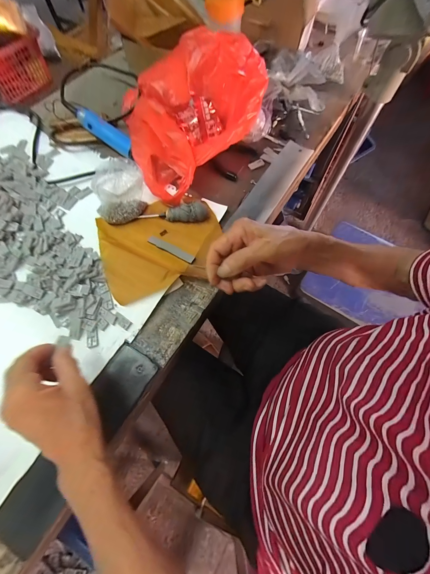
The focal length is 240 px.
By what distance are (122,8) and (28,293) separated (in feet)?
2.446

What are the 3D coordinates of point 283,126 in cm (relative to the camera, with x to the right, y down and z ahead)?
(14.3, -33.7, 50.7)

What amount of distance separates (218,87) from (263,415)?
0.557m

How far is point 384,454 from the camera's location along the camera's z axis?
7.15 inches

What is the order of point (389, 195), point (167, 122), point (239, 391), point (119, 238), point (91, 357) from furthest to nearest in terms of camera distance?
point (389, 195) > point (167, 122) > point (119, 238) > point (239, 391) > point (91, 357)

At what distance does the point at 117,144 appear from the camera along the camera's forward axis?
0.466m

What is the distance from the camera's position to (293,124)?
0.508 meters

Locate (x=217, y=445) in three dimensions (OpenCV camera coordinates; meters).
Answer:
(0.003, 0.211, 0.321)

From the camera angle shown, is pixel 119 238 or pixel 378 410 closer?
pixel 378 410

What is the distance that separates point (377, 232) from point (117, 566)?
1.521m

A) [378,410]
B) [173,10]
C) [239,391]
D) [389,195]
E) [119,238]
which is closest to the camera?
[378,410]

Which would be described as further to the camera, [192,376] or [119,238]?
[119,238]

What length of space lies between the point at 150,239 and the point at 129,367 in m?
0.199

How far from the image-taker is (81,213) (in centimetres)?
42.8

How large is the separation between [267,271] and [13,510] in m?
0.367

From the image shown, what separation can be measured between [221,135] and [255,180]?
0.320 ft

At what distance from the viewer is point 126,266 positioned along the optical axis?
0.359m

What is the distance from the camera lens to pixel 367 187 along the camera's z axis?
146.1cm

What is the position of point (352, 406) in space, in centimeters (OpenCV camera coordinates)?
(13.0, 11.3, 22.9)

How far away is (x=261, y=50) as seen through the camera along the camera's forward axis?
599 mm

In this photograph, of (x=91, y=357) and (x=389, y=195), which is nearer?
(x=91, y=357)

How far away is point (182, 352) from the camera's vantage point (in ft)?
1.225

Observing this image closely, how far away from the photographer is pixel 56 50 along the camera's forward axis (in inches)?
35.81
